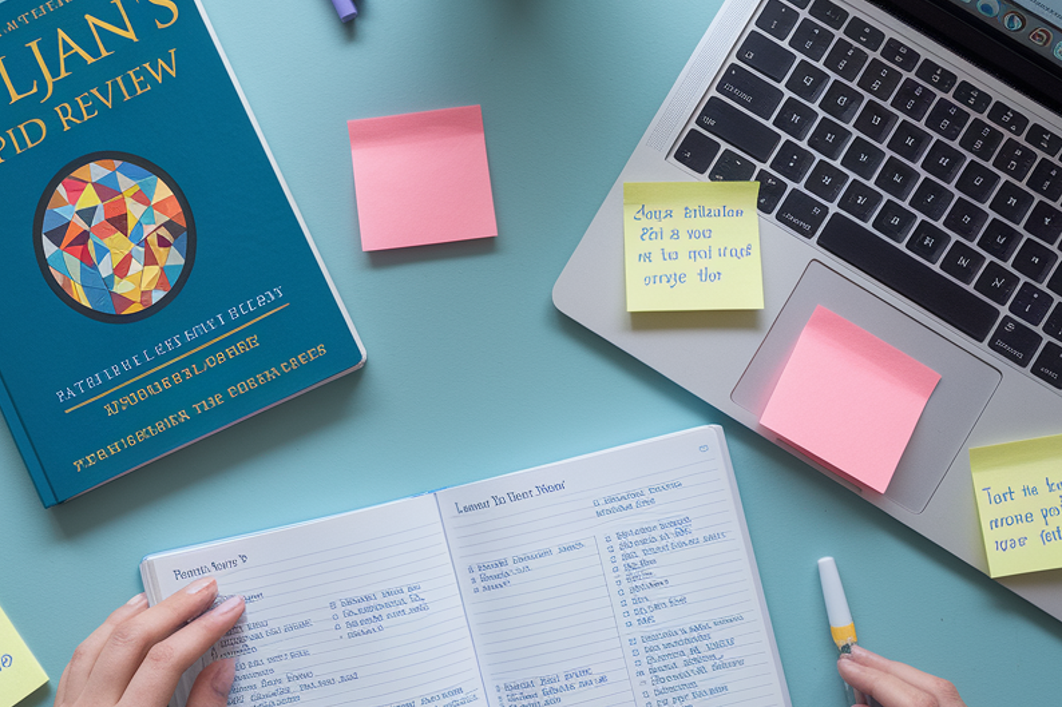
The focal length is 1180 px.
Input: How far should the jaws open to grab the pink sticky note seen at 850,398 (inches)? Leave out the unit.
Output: 3.1
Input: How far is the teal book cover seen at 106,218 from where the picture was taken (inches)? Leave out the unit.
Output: 21.8
